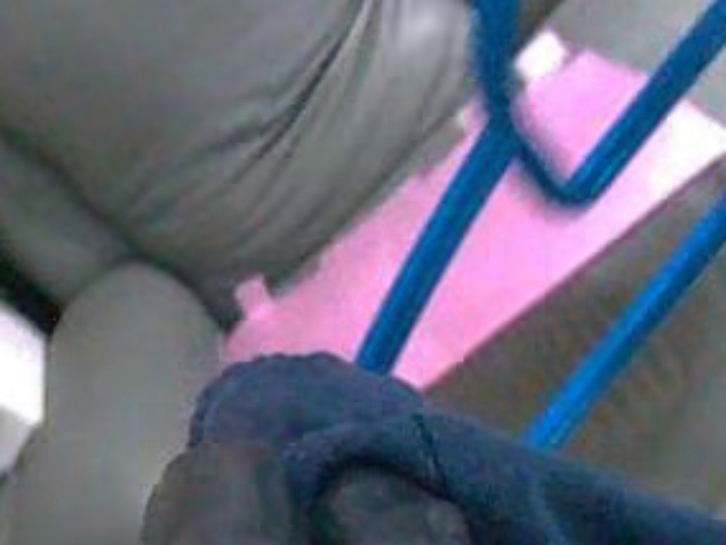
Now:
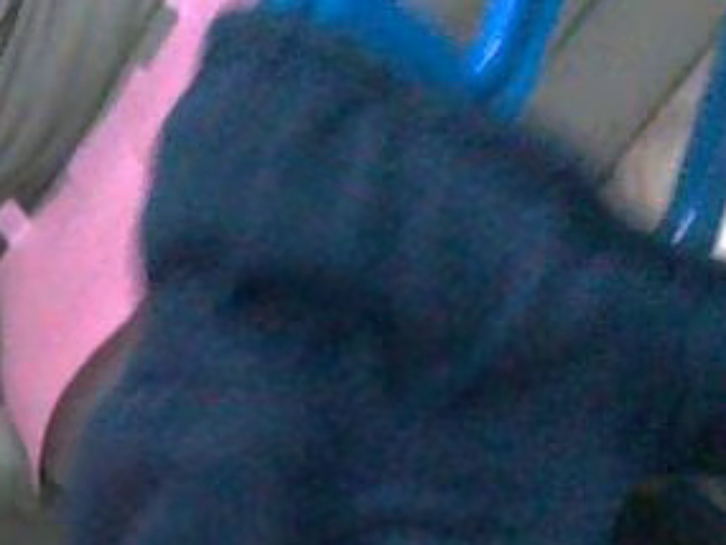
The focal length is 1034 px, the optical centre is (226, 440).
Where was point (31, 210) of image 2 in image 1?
[275, 289]
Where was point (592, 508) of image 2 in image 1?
out of view
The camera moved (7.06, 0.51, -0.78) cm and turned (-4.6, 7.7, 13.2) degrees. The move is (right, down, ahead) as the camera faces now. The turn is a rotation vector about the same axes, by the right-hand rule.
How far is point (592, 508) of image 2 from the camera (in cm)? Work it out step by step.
Same point in image 1: out of view, so can't triangulate
Depth by eye ≈ 10.6 cm
